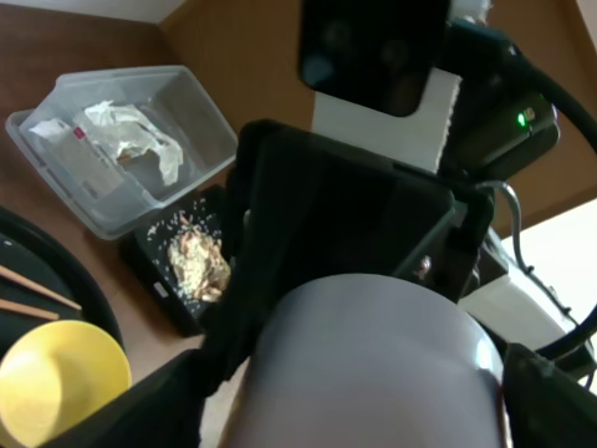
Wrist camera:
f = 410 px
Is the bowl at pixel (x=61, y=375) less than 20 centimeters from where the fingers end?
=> Nope.
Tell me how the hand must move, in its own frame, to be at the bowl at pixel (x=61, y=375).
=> 30.1 centimeters to the left; 24.5 centimeters down; 22.7 centimeters forward.
